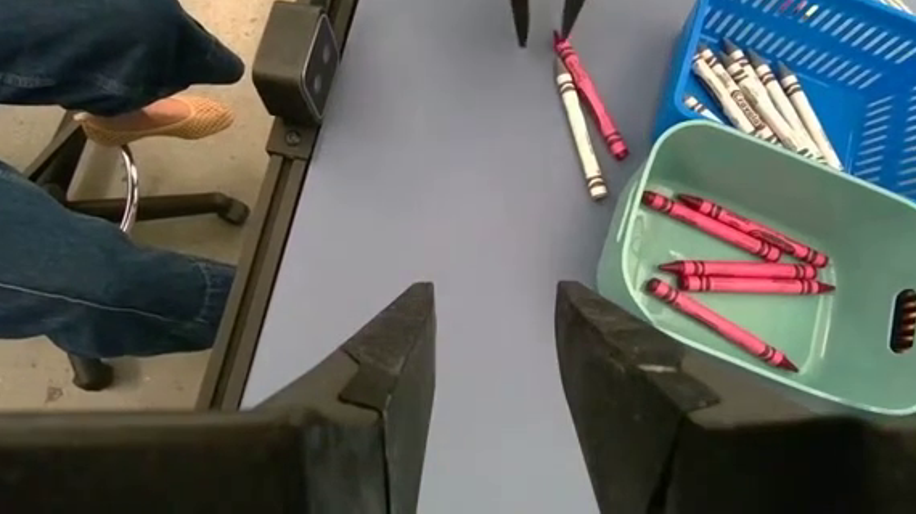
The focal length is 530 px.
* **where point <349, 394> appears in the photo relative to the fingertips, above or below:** below
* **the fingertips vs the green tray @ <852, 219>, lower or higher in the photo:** lower
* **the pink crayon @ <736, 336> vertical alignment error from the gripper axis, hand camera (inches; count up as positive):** -4
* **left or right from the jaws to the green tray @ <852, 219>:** right
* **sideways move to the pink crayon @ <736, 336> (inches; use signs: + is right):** 6
